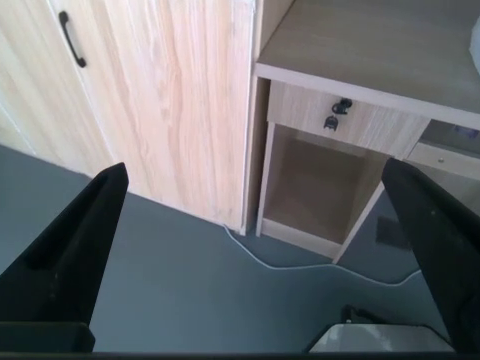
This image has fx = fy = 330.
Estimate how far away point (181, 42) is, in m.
0.629
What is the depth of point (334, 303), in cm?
104.9
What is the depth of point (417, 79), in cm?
58.0
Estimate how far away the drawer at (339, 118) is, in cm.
63.4
